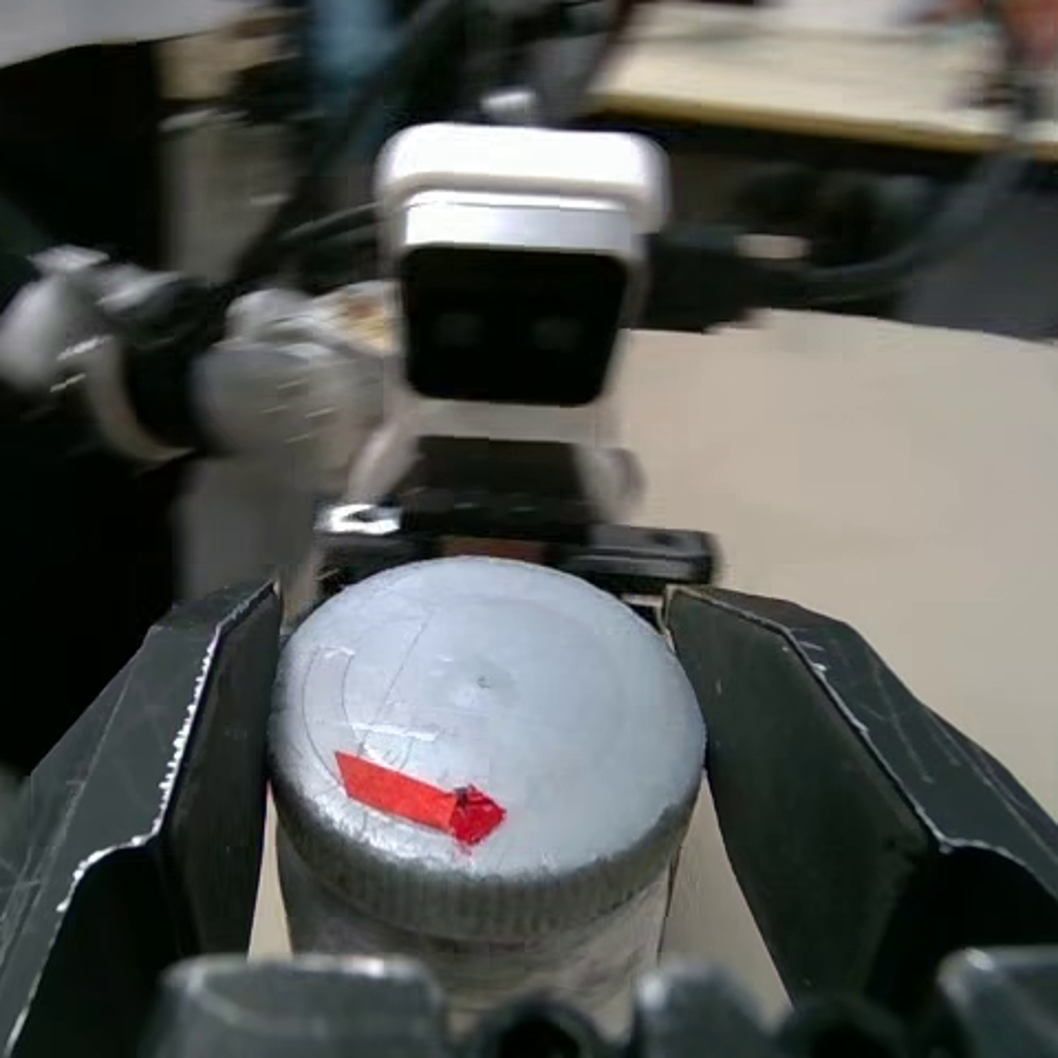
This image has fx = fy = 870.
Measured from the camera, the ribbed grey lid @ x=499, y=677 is 9.0 cm away.
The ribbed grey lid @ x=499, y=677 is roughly 4.2 cm across.
